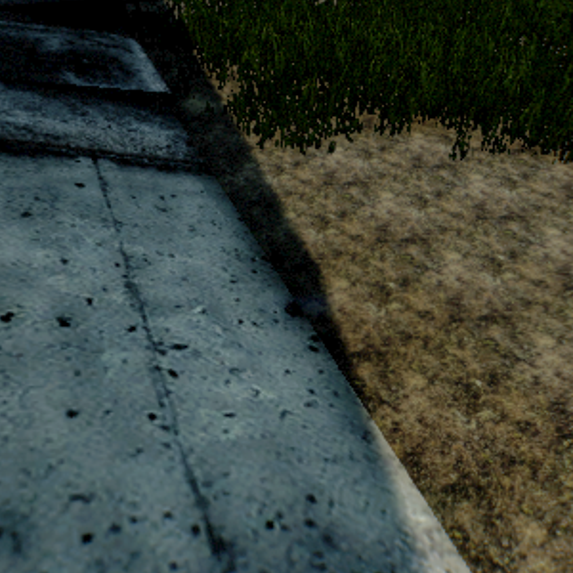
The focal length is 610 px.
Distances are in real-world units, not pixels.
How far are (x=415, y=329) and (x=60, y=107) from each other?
425cm

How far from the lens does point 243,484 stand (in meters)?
3.07

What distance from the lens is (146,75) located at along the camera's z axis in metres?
7.35

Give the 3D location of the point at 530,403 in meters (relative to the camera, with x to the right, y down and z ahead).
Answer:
(1.44, 0.66, 3.91)

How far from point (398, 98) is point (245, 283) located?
3519 mm

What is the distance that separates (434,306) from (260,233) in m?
1.53

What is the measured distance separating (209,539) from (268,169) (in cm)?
395

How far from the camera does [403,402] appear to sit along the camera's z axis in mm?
3870

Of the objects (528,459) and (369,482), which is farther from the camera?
(528,459)

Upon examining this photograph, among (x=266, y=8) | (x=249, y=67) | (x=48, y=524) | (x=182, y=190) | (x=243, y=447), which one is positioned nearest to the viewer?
(x=48, y=524)

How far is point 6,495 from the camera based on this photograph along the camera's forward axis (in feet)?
8.52

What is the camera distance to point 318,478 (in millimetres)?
3258

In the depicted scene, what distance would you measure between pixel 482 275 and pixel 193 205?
2.41 metres

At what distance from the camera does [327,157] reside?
6.25 metres

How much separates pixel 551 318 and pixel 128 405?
2979mm

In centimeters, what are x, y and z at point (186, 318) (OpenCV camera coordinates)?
(-65, 18, 393)

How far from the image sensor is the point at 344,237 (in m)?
5.15

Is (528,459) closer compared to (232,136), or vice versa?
(528,459)

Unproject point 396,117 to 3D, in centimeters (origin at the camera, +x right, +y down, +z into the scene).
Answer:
(117, -183, 644)

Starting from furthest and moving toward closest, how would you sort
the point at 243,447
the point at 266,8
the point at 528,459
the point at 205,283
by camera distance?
the point at 266,8 > the point at 205,283 > the point at 528,459 > the point at 243,447

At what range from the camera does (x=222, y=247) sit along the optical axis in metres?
4.81

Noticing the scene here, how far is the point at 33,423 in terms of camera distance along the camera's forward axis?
9.56 feet

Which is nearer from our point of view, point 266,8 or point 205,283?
point 205,283
